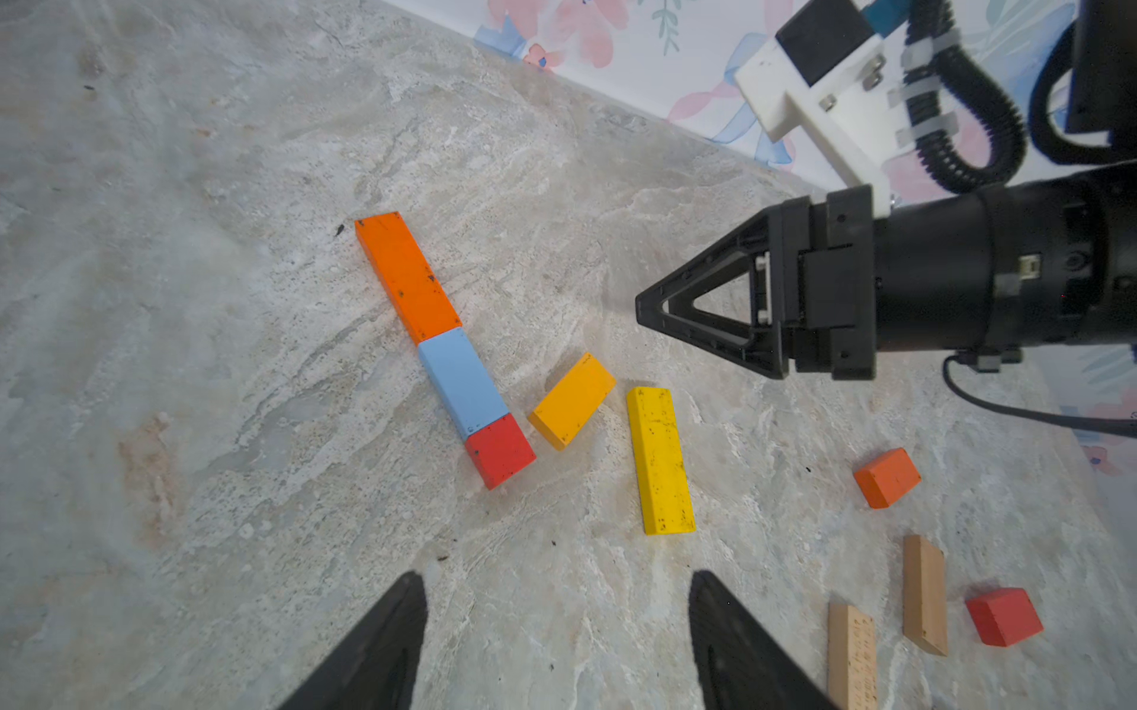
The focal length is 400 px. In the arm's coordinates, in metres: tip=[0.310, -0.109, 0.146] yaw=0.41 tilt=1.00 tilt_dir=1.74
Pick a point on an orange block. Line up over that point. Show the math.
Orange block: pixel (424, 309)
Spot straight below the gripper: (469, 586)
Offset right in the image: about -0.046 m
Offset up in the image: about 0.141 m
Image right, in the arm's axes = (cos(yaw), sin(yaw)) = (cos(0.41), sin(0.41)) = (0.917, 0.399)
Image up, in the arm's axes = (-sin(yaw), cos(yaw)) = (-0.399, 0.917)
Move = offset right * image right + offset up * image up = -0.046 * (0.917, 0.399) + 0.141 * (-0.399, 0.917) = (-0.098, 0.111) m
Goal = tip + move = (0.310, -0.109) + (-0.098, 0.111) = (0.212, 0.002) m
Length of the move = sqrt((-0.098)^2 + 0.111^2) = 0.148 m
Lined up before the move (within 0.02 m)? 0.148 >= 0.02, so no
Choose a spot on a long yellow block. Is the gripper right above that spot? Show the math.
Long yellow block: pixel (665, 496)
Spot straight below the gripper: (469, 586)
Offset right in the image: about 0.114 m
Offset up in the image: about 0.047 m
Image right, in the arm's axes = (cos(yaw), sin(yaw)) = (cos(0.41), sin(0.41)) = (0.917, 0.399)
Image up, in the arm's axes = (-sin(yaw), cos(yaw)) = (-0.399, 0.917)
Move = offset right * image right + offset up * image up = 0.114 * (0.917, 0.399) + 0.047 * (-0.399, 0.917) = (0.086, 0.089) m
Goal = tip + move = (0.310, -0.109) + (0.086, 0.089) = (0.396, -0.020) m
Length of the move = sqrt(0.086^2 + 0.089^2) = 0.124 m
Lined up (within 0.02 m)? 0.124 >= 0.02, so no
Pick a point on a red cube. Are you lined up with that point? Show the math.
Red cube: pixel (1004, 615)
Spot straight below the gripper: (469, 586)
Offset right in the image: about 0.426 m
Offset up in the image: about -0.019 m
Image right, in the arm's axes = (cos(yaw), sin(yaw)) = (cos(0.41), sin(0.41)) = (0.917, 0.399)
Image up, in the arm's axes = (-sin(yaw), cos(yaw)) = (-0.399, 0.917)
Move = offset right * image right + offset up * image up = 0.426 * (0.917, 0.399) + (-0.019) * (-0.399, 0.917) = (0.398, 0.153) m
Goal = tip + move = (0.310, -0.109) + (0.398, 0.153) = (0.708, 0.044) m
Length of the move = sqrt(0.398^2 + 0.153^2) = 0.426 m
Lined up (within 0.02 m)? 0.426 >= 0.02, so no
